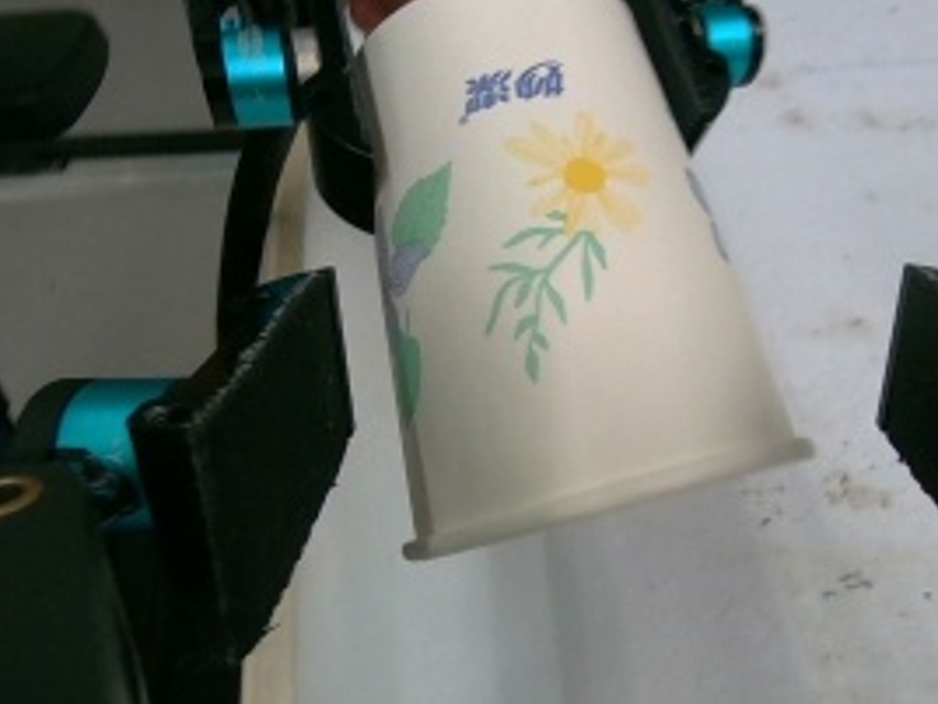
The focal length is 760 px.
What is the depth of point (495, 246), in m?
0.10
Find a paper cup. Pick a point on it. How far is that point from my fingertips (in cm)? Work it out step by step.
Where the fingertips would meet: at (616, 400), depth ≈ 11.2 cm
Paper cup: at (589, 394), depth ≈ 9.1 cm
Forward = object depth − fingertip depth = 9.1 − 11.2 = -2.1 cm
Right of the fingertips ≈ -0.5 cm
Down from the fingertips ≈ -0.2 cm
Total distance = √(forward² + right² + down²) = √((-2.1)² + (-0.5)² + (-0.2)²) = 2.2 cm
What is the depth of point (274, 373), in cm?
8.5
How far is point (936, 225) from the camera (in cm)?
33.2
